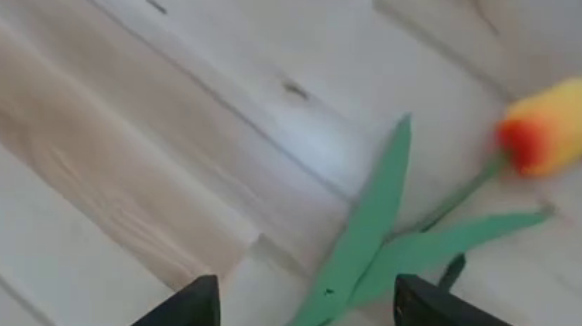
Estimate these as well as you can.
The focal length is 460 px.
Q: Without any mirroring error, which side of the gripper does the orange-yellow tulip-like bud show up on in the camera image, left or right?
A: right
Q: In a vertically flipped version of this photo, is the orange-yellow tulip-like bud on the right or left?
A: right
